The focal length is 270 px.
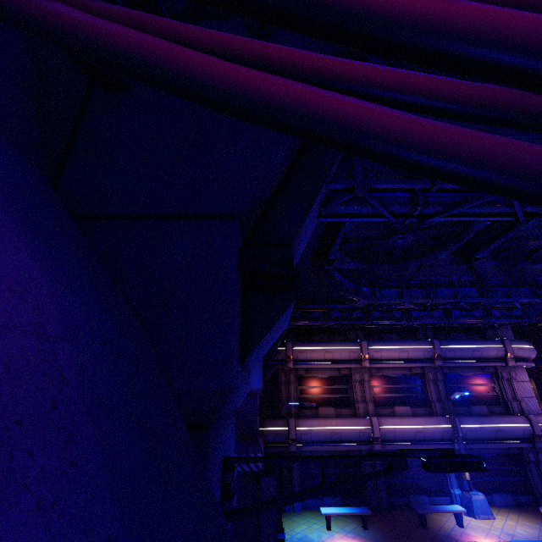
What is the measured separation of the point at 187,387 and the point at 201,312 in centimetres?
68

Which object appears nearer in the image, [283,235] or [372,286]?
[283,235]

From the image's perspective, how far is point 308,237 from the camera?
210 inches

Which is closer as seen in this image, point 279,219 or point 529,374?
point 279,219

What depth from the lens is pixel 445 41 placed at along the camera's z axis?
544 millimetres

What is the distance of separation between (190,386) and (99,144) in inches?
128

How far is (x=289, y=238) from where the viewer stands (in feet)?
12.3

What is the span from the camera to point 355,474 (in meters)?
16.5

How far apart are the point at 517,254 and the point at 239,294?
15.1m

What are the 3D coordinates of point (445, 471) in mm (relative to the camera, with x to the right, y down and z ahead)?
(2104, 2409, 3260)

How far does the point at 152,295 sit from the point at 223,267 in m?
0.74

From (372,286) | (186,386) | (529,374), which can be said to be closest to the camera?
(186,386)

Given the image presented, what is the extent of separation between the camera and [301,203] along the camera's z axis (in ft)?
13.0

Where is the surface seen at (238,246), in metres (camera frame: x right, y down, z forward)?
(-0.35, -0.27, 2.93)

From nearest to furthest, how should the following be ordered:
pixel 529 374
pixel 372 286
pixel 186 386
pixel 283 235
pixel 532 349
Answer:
pixel 186 386, pixel 283 235, pixel 372 286, pixel 532 349, pixel 529 374

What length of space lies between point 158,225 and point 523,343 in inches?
993

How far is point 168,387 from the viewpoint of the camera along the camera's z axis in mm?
1688

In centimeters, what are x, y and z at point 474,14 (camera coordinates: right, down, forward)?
(39, -49, 52)

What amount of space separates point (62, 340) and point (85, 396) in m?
0.22

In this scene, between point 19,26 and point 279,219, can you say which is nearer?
point 19,26

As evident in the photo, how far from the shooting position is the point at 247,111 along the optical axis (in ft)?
2.17

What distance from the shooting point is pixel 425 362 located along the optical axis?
18.3 m

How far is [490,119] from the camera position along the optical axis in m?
0.90
